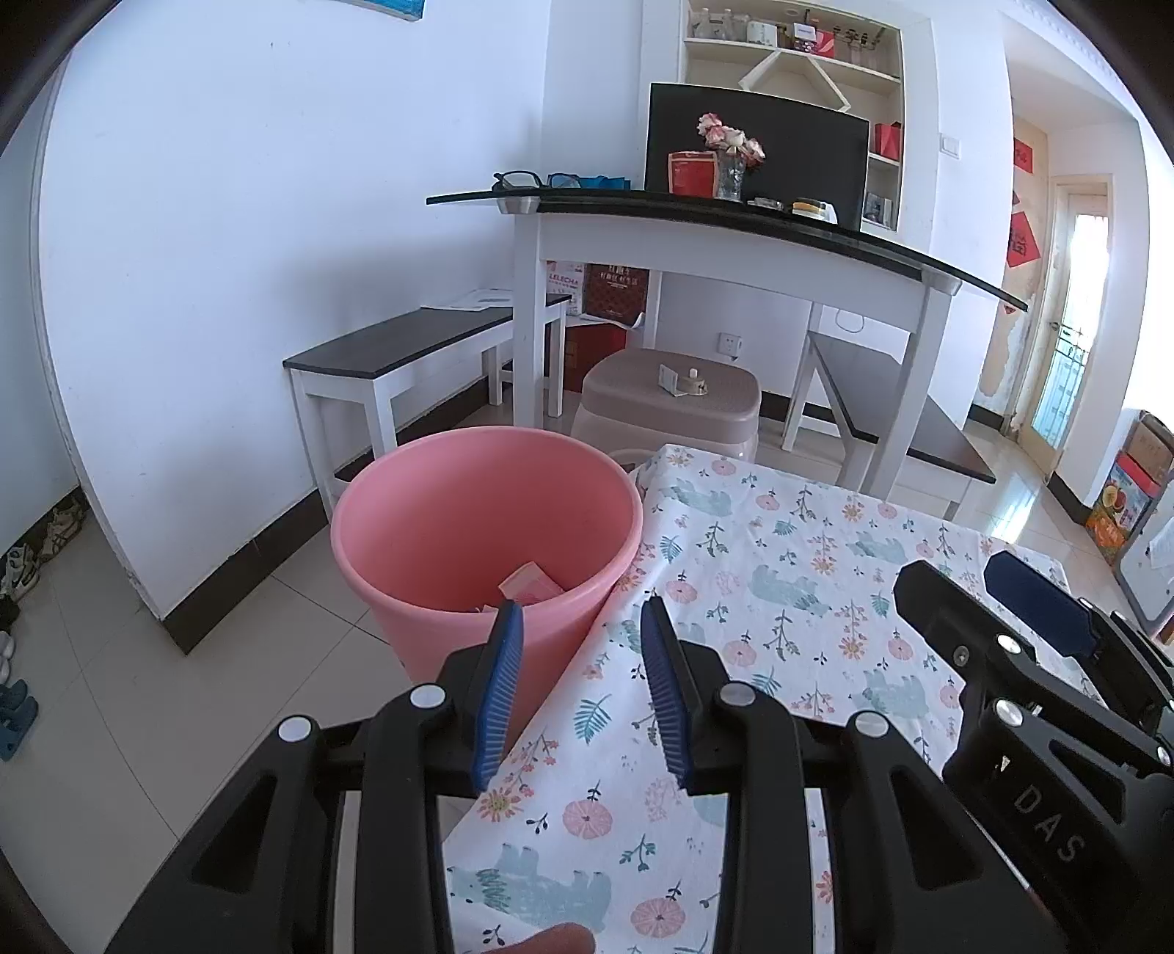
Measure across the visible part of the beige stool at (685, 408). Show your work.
Real size: about 26.0 cm
Opposite edges: (580, 402), (758, 413)
Size in the image = sqrt((758 - 580)^2 + (413 - 402)^2) = 178 px
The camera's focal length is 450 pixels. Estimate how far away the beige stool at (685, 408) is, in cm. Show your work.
Depth = focal length * real size / size in the image = 450 * 26.0 / 178 = 65.7 cm
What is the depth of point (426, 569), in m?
0.398
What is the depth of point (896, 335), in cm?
132.7
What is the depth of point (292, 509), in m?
0.928
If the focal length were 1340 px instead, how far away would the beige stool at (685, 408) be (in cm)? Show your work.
Depth = focal length * real size / size in the image = 1340 * 26.0 / 178 = 195.7 cm
